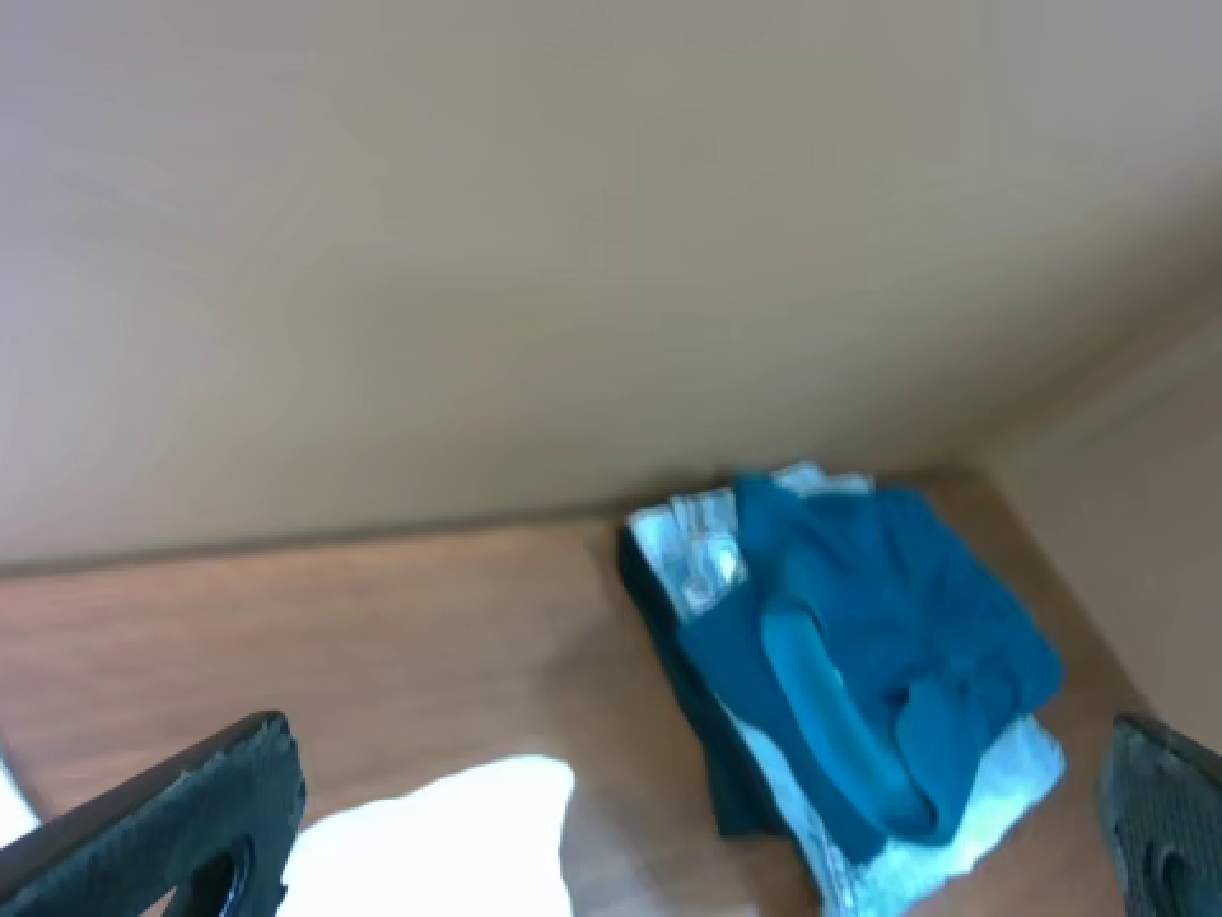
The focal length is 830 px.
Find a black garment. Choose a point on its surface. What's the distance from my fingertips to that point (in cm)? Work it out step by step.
Where the fingertips would meet: pixel (698, 753), depth ≈ 9.5 cm
Black garment: pixel (742, 798), depth ≈ 48.6 cm
Forward = object depth − fingertip depth = 48.6 − 9.5 = 39.1 cm
Right of the fingertips ≈ 2.2 cm
Down from the fingertips ≈ 16.5 cm
Straight-line distance = √(forward² + right² + down²) = √(39.1² + 2.2² + 16.5²) = 42.5 cm
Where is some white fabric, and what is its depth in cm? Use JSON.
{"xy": [686, 531], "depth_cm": 55.8}
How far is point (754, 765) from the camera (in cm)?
47.7
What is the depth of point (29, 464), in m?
0.321
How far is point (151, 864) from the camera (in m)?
0.071
